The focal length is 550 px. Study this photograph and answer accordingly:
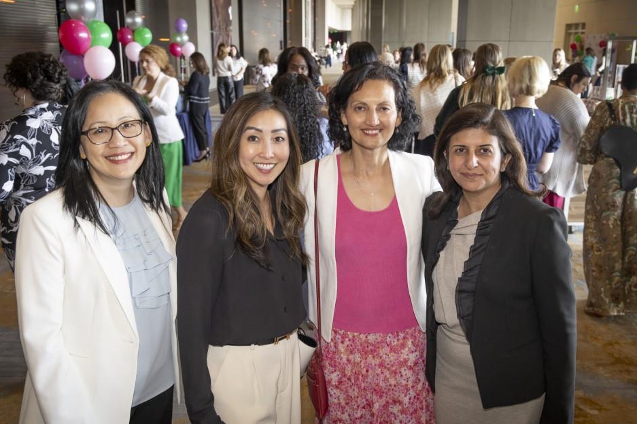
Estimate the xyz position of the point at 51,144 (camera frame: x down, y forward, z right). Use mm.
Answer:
(-344, 2809, -1359)

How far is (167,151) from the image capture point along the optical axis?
564 cm

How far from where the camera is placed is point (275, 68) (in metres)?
14.5

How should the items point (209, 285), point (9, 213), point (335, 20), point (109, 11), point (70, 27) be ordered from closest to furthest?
point (209, 285) → point (9, 213) → point (70, 27) → point (109, 11) → point (335, 20)

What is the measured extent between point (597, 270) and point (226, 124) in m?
3.42

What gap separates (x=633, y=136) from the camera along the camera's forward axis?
12.2ft

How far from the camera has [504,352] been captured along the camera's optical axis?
1.56m

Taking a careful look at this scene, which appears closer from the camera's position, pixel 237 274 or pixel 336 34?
pixel 237 274

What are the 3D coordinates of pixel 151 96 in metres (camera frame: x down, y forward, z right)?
(-1.13, 5.44, -1.64)

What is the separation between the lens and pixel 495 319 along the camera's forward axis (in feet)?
5.08

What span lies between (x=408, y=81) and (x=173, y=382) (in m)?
7.66

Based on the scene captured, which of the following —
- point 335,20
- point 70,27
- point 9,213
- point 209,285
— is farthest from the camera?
point 335,20

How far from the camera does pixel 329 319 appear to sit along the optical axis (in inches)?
72.4

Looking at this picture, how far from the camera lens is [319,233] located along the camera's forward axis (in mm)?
1849

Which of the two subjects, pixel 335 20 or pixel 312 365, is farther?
pixel 335 20

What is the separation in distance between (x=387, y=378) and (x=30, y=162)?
2.07 meters

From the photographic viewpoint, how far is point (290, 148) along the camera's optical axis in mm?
1733

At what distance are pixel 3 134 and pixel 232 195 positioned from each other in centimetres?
175

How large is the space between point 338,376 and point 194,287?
652 mm

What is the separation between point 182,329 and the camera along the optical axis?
1.47 meters

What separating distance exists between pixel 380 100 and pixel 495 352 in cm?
88

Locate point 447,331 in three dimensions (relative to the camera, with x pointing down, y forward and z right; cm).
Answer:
(36, 169, 39)

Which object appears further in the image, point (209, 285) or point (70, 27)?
point (70, 27)
